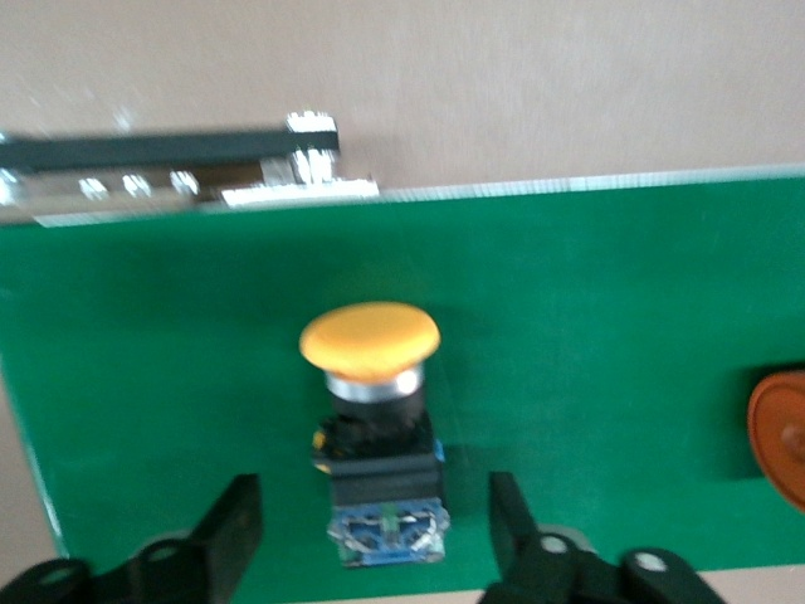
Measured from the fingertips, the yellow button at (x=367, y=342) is 5.8 cm away.
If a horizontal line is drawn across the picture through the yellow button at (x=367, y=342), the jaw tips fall below it.
